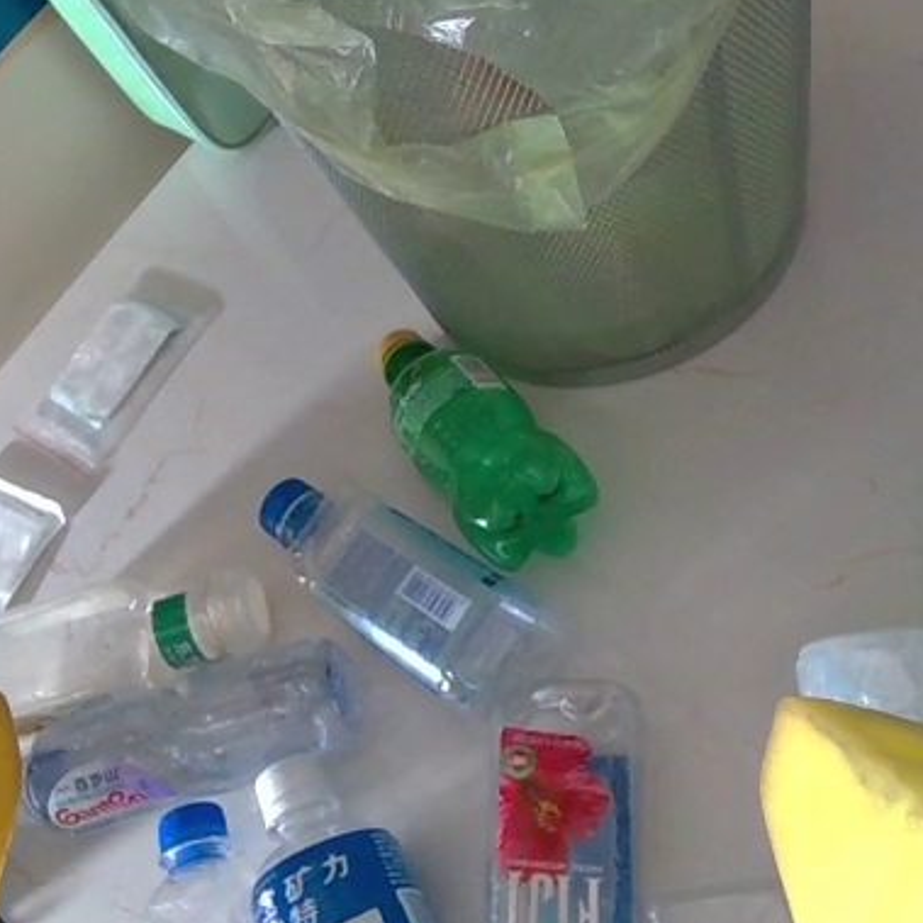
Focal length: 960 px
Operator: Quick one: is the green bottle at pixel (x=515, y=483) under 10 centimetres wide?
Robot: yes
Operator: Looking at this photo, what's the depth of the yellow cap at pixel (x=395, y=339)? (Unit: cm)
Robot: 51.8 centimetres
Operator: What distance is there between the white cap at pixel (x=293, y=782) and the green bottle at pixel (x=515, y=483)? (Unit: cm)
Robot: 15.6 centimetres
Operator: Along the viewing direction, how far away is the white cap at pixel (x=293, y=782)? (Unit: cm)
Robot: 39.8 centimetres
